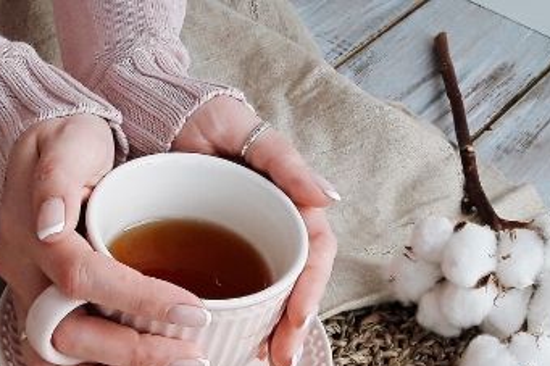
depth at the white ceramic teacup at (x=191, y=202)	73.8cm
